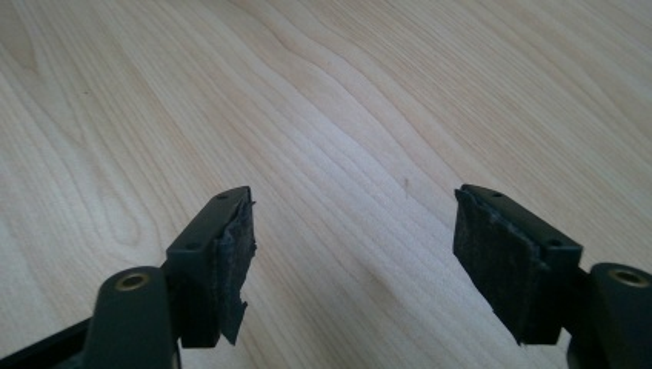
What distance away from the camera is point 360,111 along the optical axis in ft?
0.543

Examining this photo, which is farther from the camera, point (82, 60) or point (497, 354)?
point (82, 60)

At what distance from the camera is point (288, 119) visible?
0.160m

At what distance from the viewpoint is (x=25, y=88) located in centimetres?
15.5

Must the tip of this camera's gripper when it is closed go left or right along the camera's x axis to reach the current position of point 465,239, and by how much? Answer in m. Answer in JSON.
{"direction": "right", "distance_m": 0.030}

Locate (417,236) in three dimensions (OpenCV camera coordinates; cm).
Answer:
(3.9, 2.2, 14.3)

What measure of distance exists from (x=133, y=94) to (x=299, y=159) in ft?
0.282

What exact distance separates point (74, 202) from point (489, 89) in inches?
8.03

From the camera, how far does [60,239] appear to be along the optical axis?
130 millimetres

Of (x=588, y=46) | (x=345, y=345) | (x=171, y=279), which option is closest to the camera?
(x=171, y=279)

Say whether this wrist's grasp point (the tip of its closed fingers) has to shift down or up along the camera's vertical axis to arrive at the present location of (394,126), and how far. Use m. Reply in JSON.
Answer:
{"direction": "up", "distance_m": 0.035}

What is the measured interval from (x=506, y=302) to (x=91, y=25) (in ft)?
0.721

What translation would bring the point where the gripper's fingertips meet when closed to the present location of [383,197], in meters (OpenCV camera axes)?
(0.017, -0.001, 0.036)

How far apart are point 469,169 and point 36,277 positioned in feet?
0.605

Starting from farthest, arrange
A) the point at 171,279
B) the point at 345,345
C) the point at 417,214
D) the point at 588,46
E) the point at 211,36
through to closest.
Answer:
the point at 588,46
the point at 211,36
the point at 417,214
the point at 345,345
the point at 171,279

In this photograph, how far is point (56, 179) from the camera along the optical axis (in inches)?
5.49

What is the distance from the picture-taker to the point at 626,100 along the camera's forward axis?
0.601 feet

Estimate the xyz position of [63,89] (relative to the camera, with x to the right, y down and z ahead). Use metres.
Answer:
(-0.123, -0.045, 0.156)

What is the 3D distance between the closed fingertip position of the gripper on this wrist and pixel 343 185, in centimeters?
3.7

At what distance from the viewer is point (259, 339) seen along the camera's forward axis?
0.123 metres

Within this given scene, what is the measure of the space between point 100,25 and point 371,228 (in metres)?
0.174

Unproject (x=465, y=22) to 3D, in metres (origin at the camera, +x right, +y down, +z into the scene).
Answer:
(0.083, -0.096, 0.197)

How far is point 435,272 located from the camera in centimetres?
13.8

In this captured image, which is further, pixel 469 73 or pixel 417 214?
pixel 469 73

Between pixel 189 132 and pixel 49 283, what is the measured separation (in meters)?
0.079

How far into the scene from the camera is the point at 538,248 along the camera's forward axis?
2.63 inches

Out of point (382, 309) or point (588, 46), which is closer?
point (382, 309)
